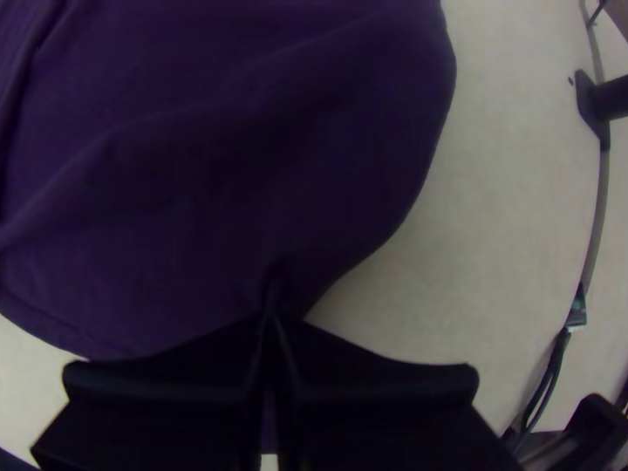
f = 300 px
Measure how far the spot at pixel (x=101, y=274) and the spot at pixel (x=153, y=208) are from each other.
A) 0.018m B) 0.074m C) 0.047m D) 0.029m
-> C
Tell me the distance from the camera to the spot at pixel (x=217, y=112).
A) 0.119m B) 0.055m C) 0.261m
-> A
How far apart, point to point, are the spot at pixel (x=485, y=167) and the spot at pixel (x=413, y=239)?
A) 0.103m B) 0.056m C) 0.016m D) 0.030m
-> B
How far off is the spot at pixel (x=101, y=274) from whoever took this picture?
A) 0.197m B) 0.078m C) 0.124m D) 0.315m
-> C
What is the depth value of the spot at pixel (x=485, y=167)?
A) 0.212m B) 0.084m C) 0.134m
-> C
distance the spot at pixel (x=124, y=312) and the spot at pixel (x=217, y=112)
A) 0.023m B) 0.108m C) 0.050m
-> B
